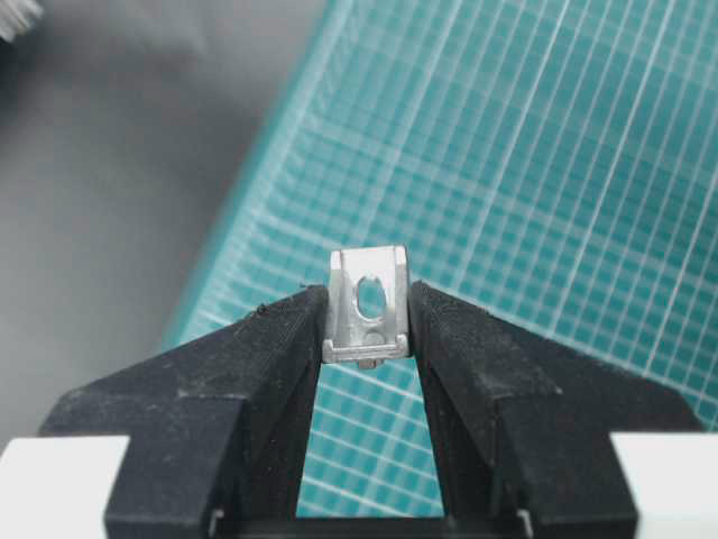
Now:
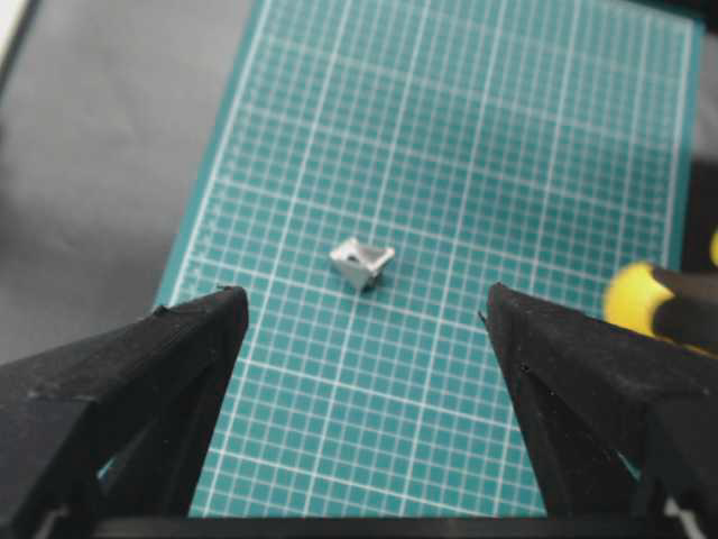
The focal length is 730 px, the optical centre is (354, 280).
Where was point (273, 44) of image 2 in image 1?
out of view
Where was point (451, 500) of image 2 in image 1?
out of view
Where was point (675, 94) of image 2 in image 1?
out of view
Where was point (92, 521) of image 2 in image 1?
on the gripper
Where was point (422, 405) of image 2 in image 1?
hidden
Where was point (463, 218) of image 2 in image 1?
[598, 222]
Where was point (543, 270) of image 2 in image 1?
[681, 300]
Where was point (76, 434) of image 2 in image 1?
on the gripper
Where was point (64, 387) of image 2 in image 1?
on the gripper
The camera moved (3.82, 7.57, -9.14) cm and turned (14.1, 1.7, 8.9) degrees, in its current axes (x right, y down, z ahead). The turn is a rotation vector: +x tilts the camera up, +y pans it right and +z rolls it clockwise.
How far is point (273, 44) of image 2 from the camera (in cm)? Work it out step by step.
Match in image 1: out of view, so can't triangulate
Estimated depth ≈ 43.8 cm
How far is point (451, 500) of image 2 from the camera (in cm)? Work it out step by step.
Match in image 1: out of view, so can't triangulate
Estimated depth ≈ 38.4 cm
